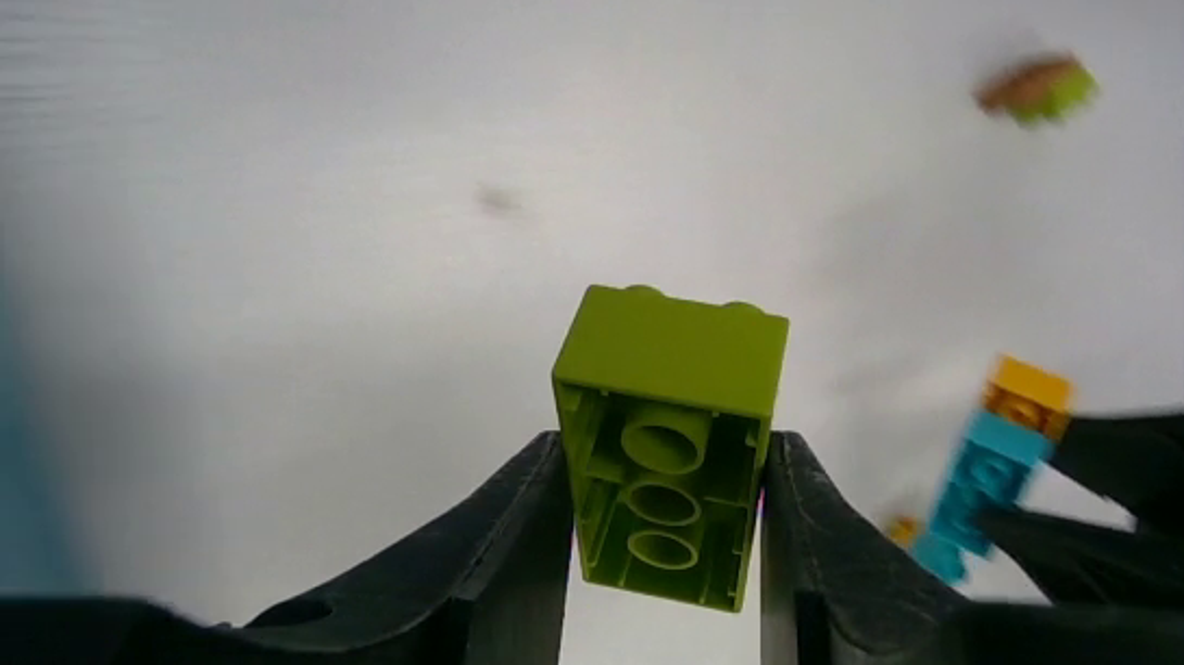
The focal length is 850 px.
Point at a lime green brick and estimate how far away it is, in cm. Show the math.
Pixel: (663, 381)
Endpoints: (561, 428), (763, 461)
Span in pixels = √((763 − 561)² + (461 − 428)²) = 205 px
Real span ≈ 3.1 cm
Distance = focal length × real span / span in pixels = 850 × 3.1 / 205 = 12.9 cm
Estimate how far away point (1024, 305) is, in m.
0.563
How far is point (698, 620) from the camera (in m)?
0.413
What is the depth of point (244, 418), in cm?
27.8
